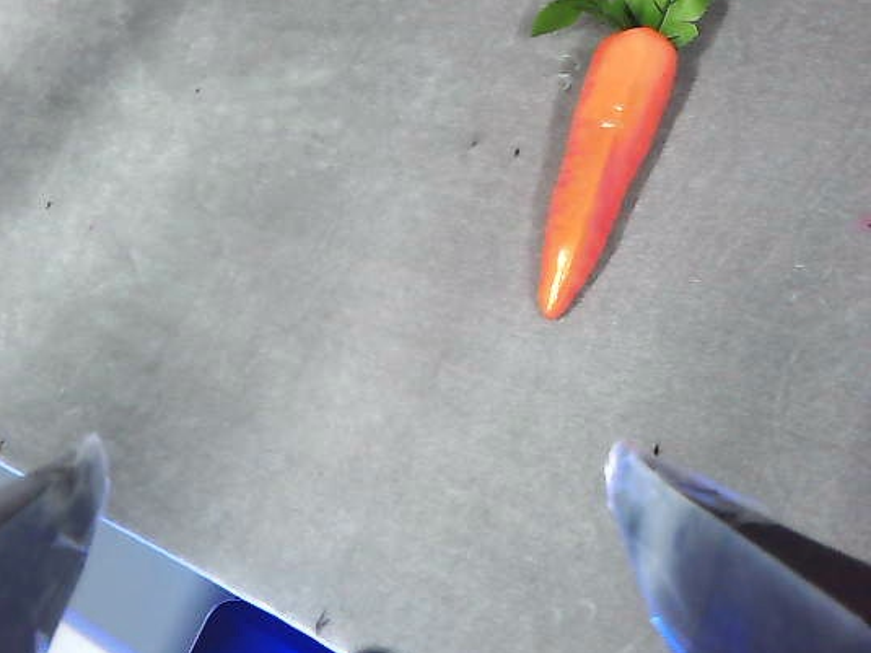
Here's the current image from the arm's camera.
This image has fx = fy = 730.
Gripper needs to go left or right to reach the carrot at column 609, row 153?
Right.
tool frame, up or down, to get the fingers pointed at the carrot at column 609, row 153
Up.
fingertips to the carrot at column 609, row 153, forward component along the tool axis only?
22.0 centimeters.
